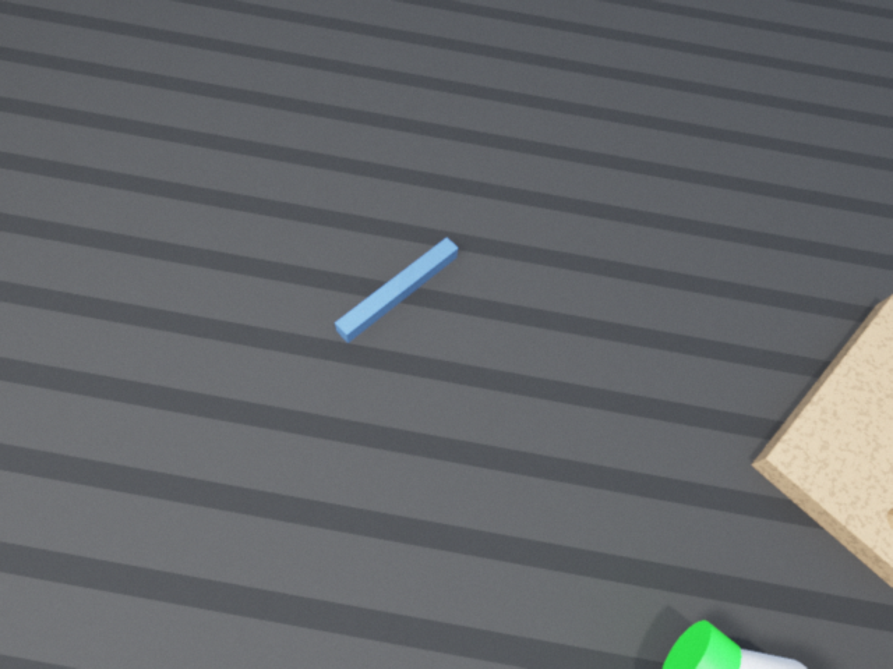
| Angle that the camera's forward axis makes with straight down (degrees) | 26 |
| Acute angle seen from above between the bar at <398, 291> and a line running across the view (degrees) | 44 |
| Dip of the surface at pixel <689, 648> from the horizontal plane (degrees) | 90 |
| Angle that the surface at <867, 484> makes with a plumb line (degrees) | 90 |
